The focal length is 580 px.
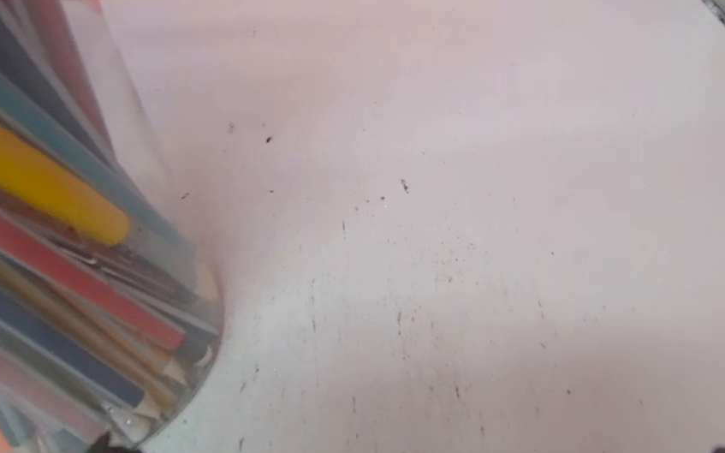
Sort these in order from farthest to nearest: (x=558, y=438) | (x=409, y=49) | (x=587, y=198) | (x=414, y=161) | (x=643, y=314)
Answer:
(x=409, y=49) → (x=414, y=161) → (x=587, y=198) → (x=643, y=314) → (x=558, y=438)

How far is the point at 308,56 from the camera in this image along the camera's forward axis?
0.325m

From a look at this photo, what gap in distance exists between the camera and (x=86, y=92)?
0.468ft

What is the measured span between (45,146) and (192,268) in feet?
0.242

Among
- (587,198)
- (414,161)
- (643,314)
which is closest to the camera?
(643,314)

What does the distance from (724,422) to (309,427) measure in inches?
5.26

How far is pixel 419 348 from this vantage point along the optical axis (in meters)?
0.207

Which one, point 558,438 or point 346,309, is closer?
point 558,438

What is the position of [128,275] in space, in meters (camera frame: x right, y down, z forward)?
(-0.063, 0.011, 0.173)

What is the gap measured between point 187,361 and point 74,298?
0.050 m

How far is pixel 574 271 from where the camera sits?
0.219 metres

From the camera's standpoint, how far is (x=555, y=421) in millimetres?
187

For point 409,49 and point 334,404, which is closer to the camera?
point 334,404

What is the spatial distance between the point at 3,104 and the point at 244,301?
0.117 metres

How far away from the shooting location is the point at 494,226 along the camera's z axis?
0.236 m

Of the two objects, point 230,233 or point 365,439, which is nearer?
point 365,439

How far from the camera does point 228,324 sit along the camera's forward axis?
0.222 meters

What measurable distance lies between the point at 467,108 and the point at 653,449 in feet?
0.543

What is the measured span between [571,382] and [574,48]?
0.625 ft

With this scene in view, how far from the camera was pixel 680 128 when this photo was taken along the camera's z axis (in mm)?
262

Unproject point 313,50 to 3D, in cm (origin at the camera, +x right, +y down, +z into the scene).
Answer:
(-2.7, -9.5, 32.8)

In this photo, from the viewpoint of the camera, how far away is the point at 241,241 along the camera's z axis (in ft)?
0.801

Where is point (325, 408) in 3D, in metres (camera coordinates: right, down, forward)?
(-0.011, 0.054, 0.200)
